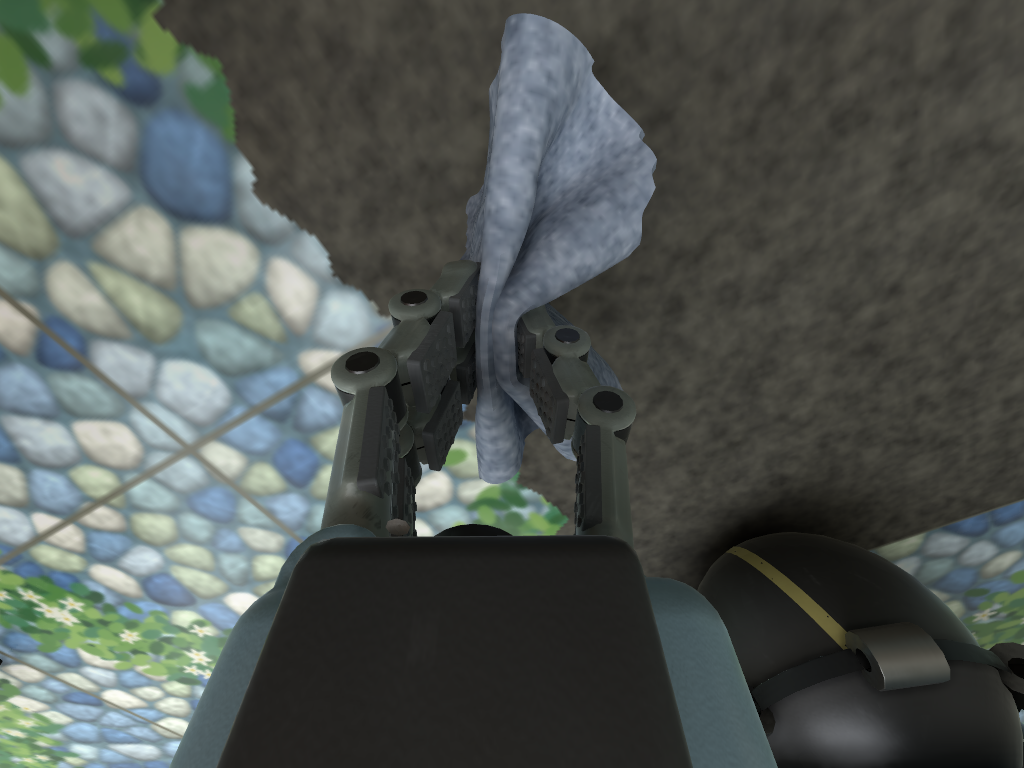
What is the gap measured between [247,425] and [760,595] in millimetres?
389

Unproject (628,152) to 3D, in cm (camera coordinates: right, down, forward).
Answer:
(3.7, -7.3, 12.5)

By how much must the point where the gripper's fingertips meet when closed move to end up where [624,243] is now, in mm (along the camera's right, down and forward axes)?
(42, -24, -18)

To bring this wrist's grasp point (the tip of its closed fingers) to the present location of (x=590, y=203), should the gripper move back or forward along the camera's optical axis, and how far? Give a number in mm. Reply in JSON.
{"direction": "back", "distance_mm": 20}

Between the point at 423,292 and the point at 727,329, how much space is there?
0.23m

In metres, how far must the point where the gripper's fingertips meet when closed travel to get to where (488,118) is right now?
0.14

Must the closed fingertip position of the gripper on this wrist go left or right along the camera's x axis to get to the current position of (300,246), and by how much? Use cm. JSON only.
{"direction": "left", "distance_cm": 12.1}

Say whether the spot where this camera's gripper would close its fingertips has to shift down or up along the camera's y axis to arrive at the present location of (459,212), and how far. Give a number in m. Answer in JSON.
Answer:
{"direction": "up", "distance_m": 0.079}

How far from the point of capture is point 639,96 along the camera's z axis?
206 mm

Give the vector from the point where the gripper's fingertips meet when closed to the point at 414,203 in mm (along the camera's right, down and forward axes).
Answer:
(-50, -83, 84)

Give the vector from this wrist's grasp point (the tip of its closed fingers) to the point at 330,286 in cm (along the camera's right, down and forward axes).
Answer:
(-10.9, -4.1, 10.5)

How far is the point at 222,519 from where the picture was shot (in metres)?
0.34

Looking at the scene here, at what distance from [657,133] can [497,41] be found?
0.09m

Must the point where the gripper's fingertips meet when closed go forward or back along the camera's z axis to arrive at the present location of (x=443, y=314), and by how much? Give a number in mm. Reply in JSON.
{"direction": "back", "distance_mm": 35}

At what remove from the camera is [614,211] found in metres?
0.12

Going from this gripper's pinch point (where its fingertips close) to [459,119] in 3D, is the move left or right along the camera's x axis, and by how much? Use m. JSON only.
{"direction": "left", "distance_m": 0.022}

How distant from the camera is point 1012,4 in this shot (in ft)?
0.63

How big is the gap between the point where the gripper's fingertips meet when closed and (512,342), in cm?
1.7

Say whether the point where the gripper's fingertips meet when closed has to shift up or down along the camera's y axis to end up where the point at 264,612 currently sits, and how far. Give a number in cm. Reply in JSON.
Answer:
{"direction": "down", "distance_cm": 5.0}

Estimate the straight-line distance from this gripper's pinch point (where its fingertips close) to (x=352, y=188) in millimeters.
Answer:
147
